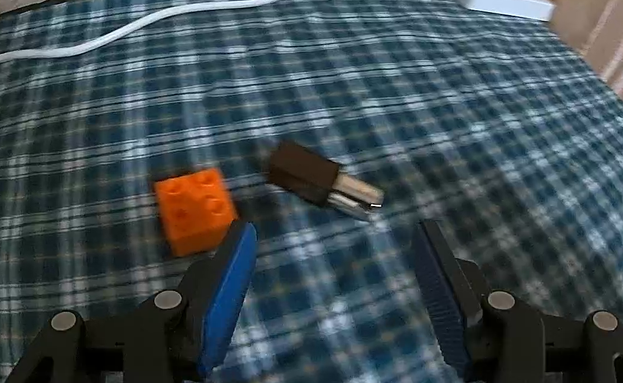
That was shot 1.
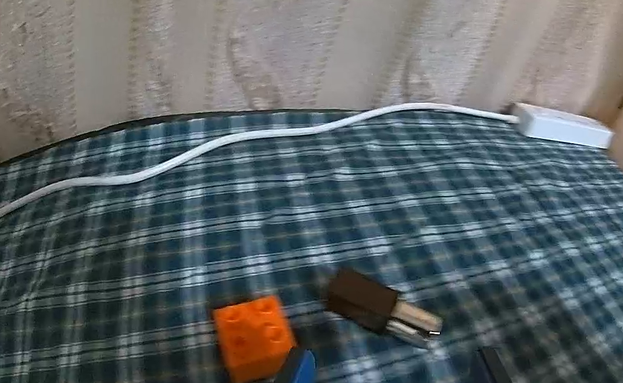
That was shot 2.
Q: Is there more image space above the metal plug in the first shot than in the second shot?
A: no
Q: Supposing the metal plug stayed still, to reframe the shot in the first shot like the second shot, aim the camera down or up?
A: up
